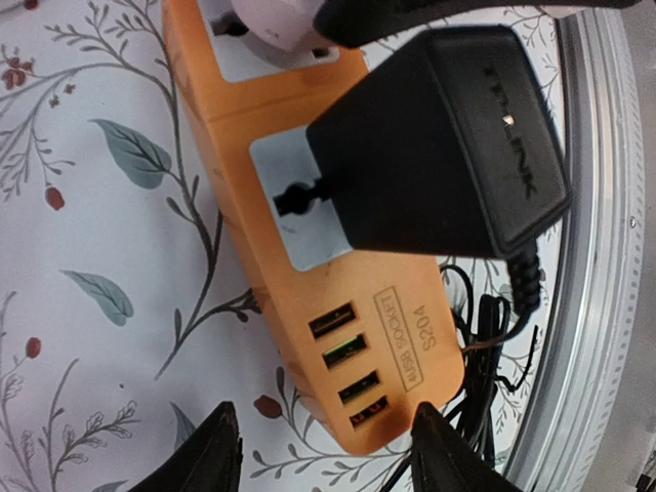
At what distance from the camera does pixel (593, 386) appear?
205 millimetres

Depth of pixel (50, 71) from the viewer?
83 millimetres

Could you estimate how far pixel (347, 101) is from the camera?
62 millimetres

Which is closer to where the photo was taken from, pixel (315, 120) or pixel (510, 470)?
pixel (315, 120)

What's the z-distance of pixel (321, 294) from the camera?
86 millimetres

